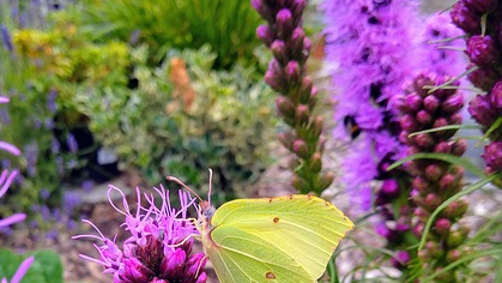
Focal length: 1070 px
Query: Measure longest side of the butterfly wing at <288, 227>. [m] Answer in a sentence.
Result: The physical length of the butterfly wing at <288, 227> comes to roughly 0.030 m.
